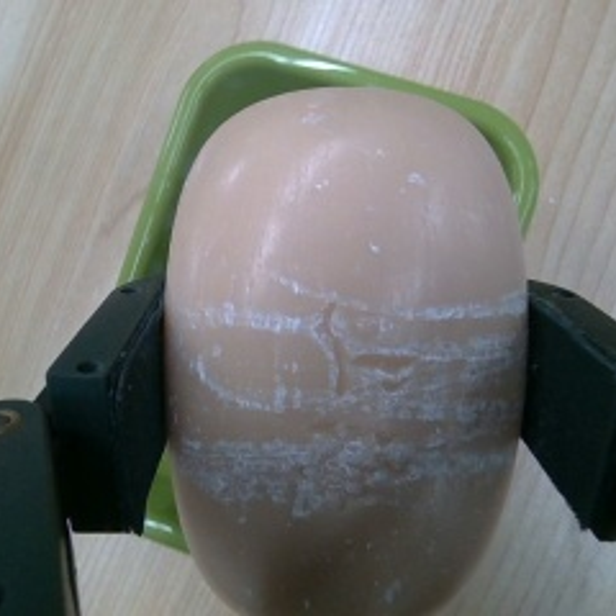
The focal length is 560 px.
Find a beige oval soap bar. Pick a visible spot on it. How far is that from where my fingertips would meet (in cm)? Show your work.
Where the fingertips would meet: pixel (330, 345), depth ≈ 11.4 cm
Beige oval soap bar: pixel (345, 291), depth ≈ 6.6 cm
Forward = object depth - fingertip depth = 6.6 - 11.4 = -4.8 cm
Right of the fingertips ≈ -0.2 cm
Down from the fingertips ≈ -0.9 cm
Straight-line distance = sqrt(forward^2 + right^2 + down^2) = sqrt((-4.8)^2 + (-0.2)^2 + (-0.9)^2) = 4.9 cm
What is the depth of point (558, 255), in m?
0.163
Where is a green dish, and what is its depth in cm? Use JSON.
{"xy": [252, 70], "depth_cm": 13.6}
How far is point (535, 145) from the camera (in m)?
0.165
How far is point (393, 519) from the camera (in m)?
0.072
